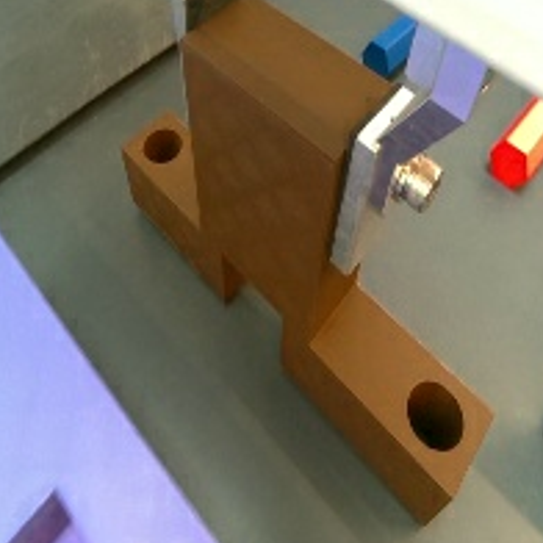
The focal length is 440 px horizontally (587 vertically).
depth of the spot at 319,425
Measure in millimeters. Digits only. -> 184
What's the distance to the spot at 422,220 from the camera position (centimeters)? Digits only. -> 23.8
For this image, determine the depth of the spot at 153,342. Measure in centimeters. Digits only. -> 19.9
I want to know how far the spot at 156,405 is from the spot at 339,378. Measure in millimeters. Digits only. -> 78
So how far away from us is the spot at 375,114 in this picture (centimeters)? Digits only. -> 12.8
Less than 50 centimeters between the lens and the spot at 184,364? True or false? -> True.
